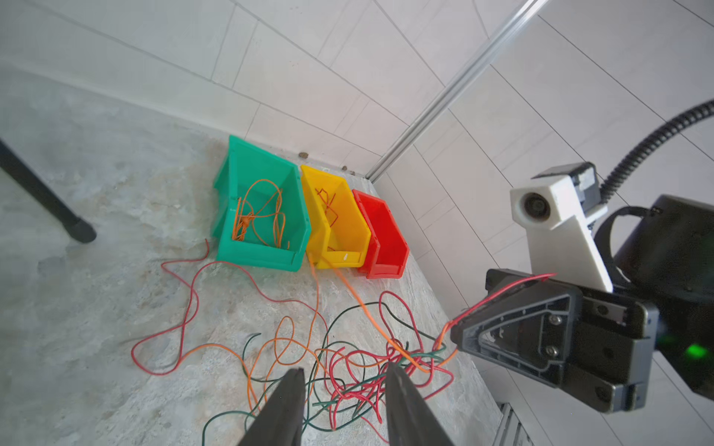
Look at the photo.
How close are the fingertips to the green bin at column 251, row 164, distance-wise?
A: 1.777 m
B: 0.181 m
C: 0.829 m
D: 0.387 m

D: 0.387 m

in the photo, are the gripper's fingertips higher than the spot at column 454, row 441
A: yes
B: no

A: yes

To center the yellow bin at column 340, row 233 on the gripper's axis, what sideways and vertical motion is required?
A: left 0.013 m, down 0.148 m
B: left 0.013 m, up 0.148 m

A: left 0.013 m, down 0.148 m

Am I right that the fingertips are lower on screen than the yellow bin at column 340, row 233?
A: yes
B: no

A: yes

